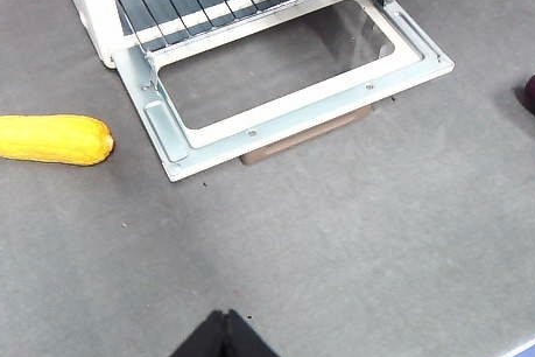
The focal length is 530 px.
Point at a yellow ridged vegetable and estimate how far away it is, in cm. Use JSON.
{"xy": [70, 139], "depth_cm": 48.7}
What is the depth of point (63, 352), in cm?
44.4
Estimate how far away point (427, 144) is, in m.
0.520
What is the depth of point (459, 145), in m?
0.518
